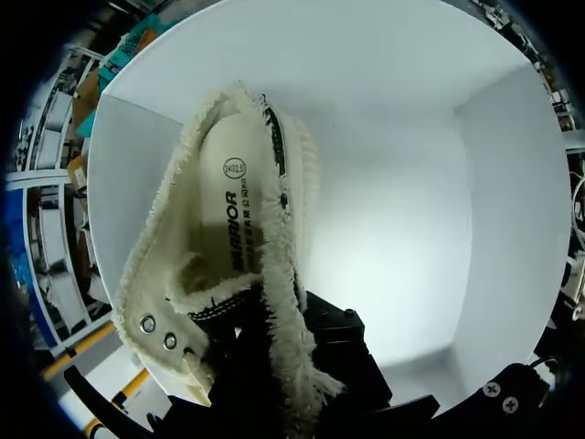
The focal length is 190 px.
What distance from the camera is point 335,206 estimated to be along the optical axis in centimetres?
17.4

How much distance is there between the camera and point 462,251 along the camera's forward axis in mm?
162

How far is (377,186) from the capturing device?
0.167 m

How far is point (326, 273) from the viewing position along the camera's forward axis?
18.4cm

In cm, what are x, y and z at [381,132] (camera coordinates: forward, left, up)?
(15.8, -8.0, 8.9)

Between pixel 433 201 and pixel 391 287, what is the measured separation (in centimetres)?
9.9

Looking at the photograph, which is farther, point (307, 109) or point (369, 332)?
point (369, 332)

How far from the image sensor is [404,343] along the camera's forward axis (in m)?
0.185

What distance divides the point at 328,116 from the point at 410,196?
0.361ft

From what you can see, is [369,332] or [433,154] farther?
[369,332]

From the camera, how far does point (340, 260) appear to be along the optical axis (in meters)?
0.180

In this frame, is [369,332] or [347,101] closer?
[347,101]

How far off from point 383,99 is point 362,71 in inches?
1.63

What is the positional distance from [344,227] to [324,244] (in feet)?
0.080

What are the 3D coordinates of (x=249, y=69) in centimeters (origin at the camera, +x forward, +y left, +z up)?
(16.7, 5.7, 18.1)

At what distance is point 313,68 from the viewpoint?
15.9 cm

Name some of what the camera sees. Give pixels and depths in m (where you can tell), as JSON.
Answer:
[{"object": "sneaker", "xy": [233, 230]}, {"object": "white box floor", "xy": [411, 230], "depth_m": 0.168}]

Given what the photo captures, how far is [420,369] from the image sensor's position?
187 millimetres
